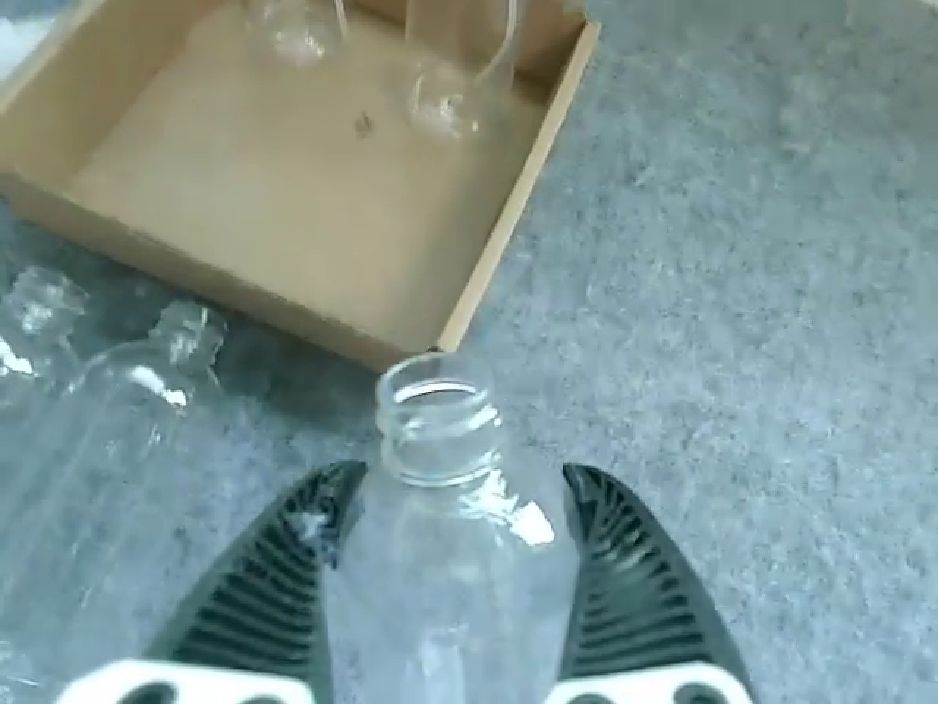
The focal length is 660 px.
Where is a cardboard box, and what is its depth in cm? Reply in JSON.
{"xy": [271, 189], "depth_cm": 24.1}
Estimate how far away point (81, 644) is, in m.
0.182
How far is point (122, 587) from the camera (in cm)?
18.8
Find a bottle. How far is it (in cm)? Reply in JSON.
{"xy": [132, 421], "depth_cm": 20.5}
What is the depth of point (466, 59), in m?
0.273
